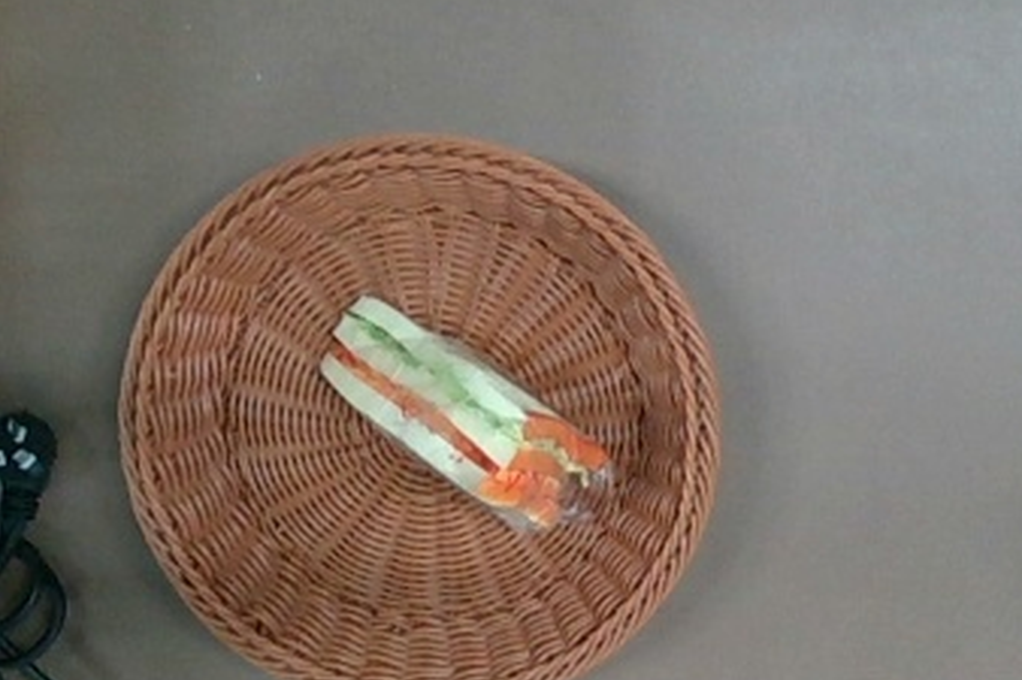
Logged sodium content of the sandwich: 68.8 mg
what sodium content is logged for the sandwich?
68.8 mg
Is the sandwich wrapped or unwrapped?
It's wrapped in clear plastic.
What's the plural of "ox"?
Oxen
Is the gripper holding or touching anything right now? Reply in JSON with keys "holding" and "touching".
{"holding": null, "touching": null}
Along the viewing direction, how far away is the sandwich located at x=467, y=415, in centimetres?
From where the picture was taken, the sandwich located at x=467, y=415 is about 55.7 centimetres away.
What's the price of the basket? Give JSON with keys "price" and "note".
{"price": null, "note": "can't tell the price from the photo"}
